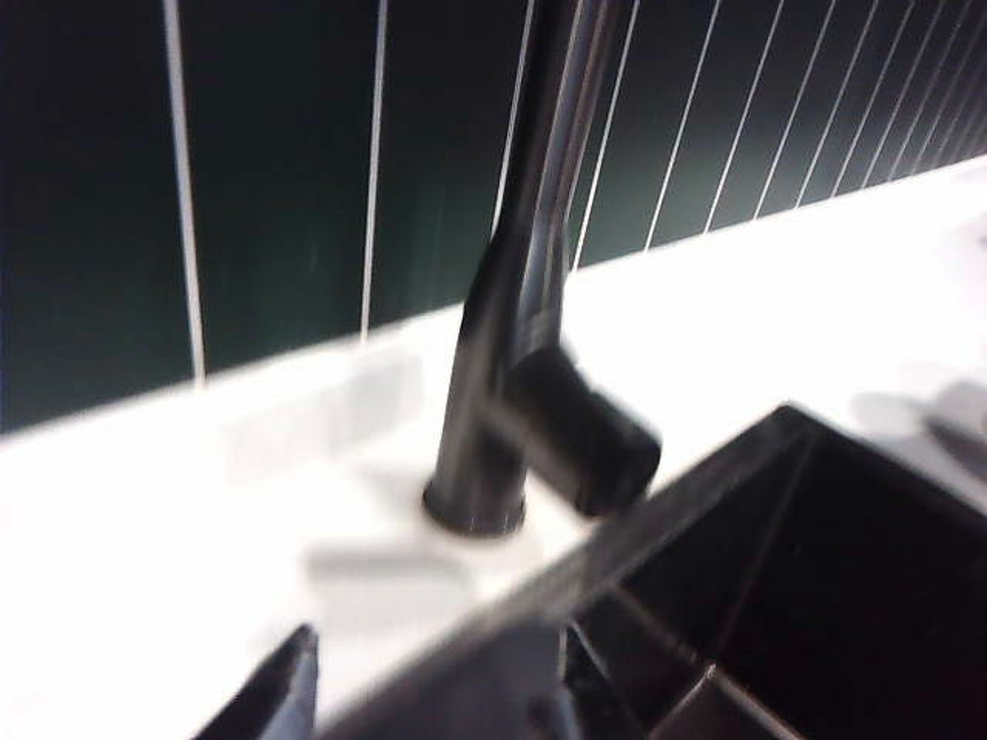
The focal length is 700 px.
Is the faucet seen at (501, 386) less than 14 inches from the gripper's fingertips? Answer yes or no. yes
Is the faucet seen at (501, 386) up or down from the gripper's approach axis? down
